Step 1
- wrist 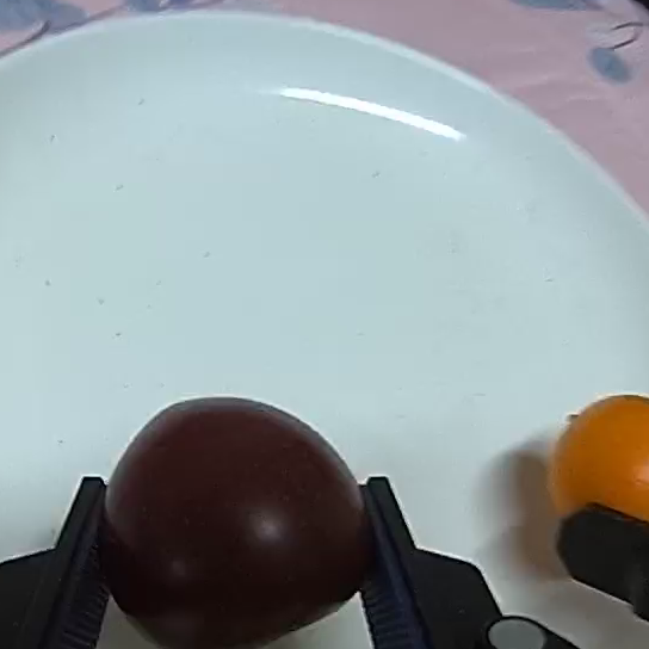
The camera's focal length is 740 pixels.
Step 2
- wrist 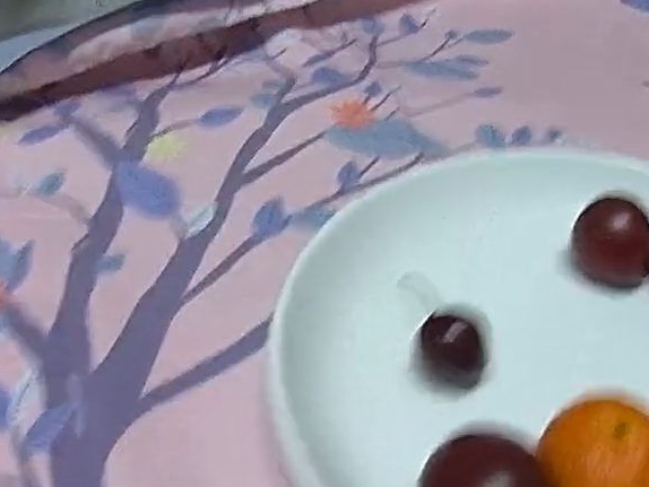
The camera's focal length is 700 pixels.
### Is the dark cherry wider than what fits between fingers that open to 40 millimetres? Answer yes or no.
no

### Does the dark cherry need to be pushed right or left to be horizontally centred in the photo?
left

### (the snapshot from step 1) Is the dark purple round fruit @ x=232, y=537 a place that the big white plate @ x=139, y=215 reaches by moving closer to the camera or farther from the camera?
closer

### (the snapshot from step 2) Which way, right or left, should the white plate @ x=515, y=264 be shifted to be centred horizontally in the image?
left

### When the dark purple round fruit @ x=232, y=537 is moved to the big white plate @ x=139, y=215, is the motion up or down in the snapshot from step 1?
up

